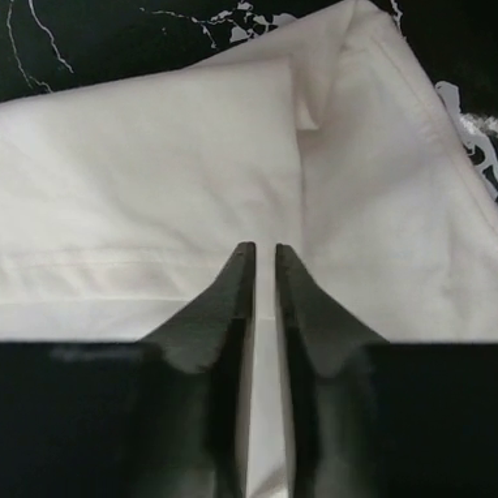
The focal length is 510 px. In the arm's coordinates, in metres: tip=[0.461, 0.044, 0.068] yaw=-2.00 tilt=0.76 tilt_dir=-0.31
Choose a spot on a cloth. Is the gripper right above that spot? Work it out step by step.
Cloth: pixel (72, 214)
Spot straight below the gripper: (278, 228)
Error right in the image ≈ -0.084 m
Error up in the image ≈ 0.004 m
Image right, in the arm's axes = (cos(yaw), sin(yaw)) = (cos(-2.00), sin(-2.00)) = (-0.416, -0.909)
Image up, in the arm's axes = (-sin(yaw), cos(yaw)) = (0.909, -0.416)
Move = error right × image right + error up × image up = -0.084 × (-0.416, -0.909) + 0.004 × (0.909, -0.416) = (0.039, 0.075) m
Goal = tip + move = (0.461, 0.044) + (0.039, 0.075) = (0.500, 0.119) m
Distance to move = √(0.039² + 0.075²) = 0.085 m
Lined up (within 0.02 m)? 0.085 ≥ 0.02, so no
